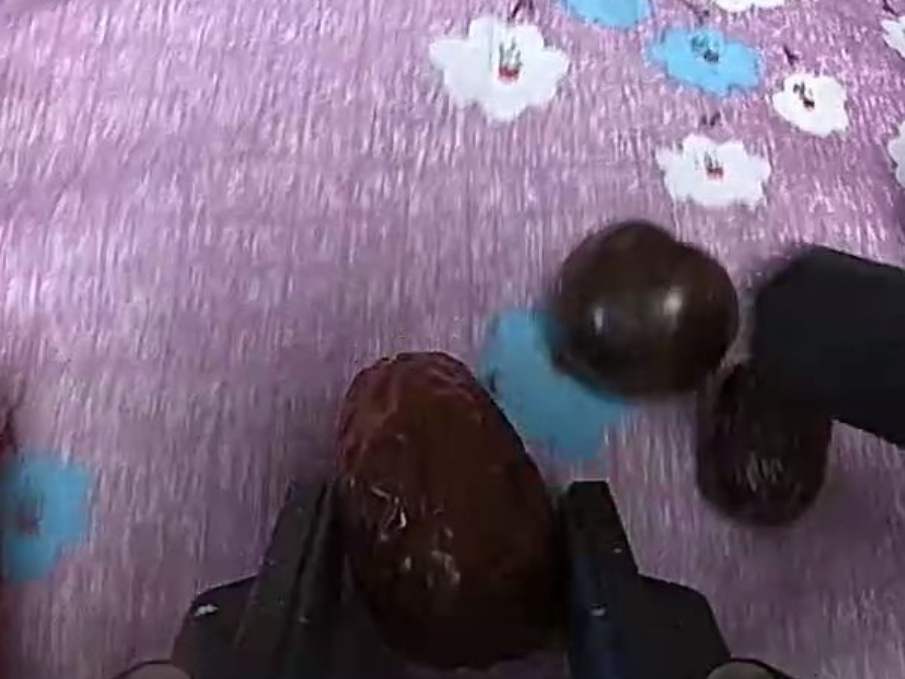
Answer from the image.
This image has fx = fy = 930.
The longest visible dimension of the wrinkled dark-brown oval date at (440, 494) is 43 mm.
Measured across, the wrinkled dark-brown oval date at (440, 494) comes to 26 mm.
